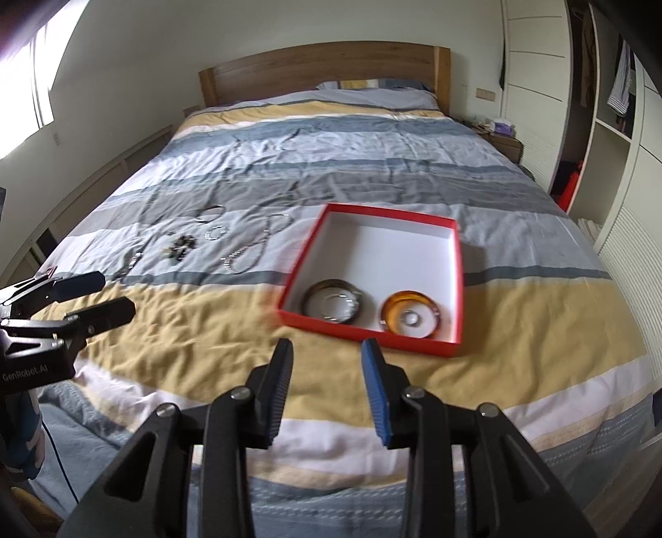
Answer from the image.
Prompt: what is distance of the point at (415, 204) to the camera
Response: 17.7 inches

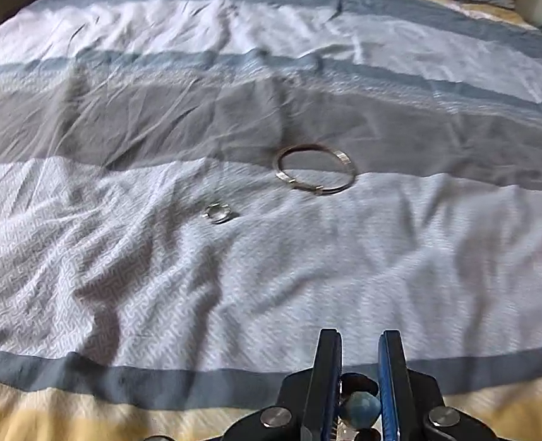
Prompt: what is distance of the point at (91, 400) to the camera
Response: 7.3 inches

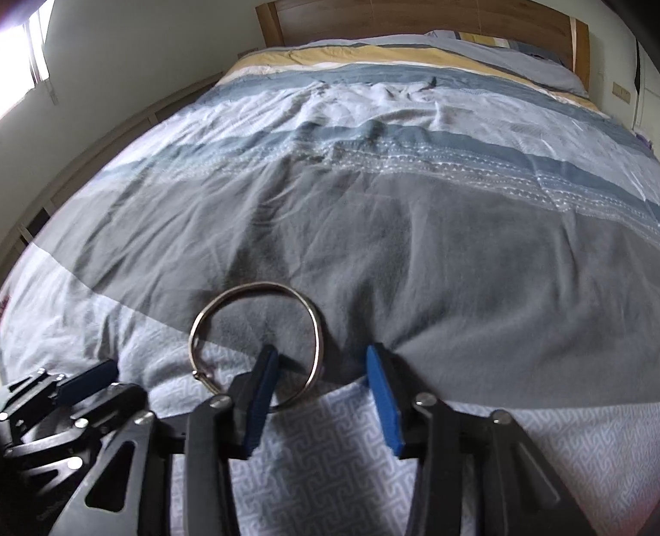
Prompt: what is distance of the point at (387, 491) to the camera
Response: 2.6 inches

